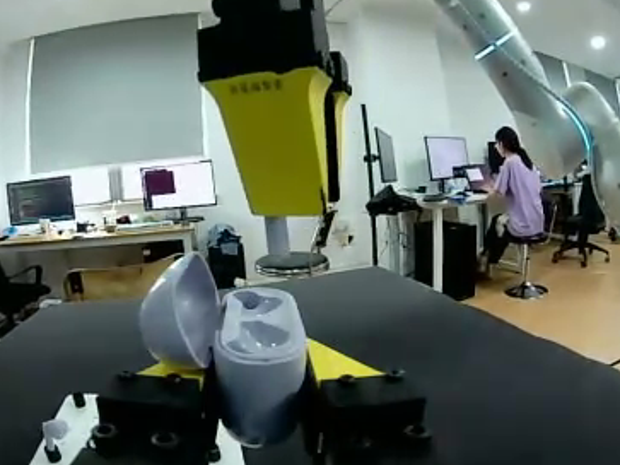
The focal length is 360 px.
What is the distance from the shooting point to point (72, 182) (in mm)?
2436

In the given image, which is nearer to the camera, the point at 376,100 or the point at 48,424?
the point at 48,424

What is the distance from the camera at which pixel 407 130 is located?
9.891 ft

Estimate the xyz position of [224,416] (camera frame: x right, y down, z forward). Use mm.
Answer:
(-23, 55, 94)

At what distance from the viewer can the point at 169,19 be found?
248.8cm

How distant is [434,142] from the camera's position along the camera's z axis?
268.6 centimetres

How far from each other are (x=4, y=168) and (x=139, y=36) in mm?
1657

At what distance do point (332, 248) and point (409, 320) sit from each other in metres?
2.636

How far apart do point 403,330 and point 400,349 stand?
5.0 centimetres

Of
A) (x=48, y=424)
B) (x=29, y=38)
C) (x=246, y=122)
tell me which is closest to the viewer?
(x=246, y=122)

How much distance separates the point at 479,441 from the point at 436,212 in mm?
2256

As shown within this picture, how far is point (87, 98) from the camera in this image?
7.845ft

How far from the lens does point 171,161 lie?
2.644m

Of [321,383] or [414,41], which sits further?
[414,41]

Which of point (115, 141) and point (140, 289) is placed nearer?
point (140, 289)

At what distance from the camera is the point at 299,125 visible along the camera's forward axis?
0.074 meters

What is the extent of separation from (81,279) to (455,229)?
2242 millimetres

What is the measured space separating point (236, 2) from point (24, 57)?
355.9 centimetres

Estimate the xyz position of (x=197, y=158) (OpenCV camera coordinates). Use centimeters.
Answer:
(-88.3, -58.5, 269.5)

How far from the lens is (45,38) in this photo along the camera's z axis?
2.185 metres

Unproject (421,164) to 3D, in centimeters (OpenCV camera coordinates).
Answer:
(100.1, -58.2, 306.9)

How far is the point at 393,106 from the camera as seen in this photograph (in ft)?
9.714

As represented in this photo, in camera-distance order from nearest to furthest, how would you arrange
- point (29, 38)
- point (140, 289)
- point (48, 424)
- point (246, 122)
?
point (246, 122)
point (48, 424)
point (140, 289)
point (29, 38)
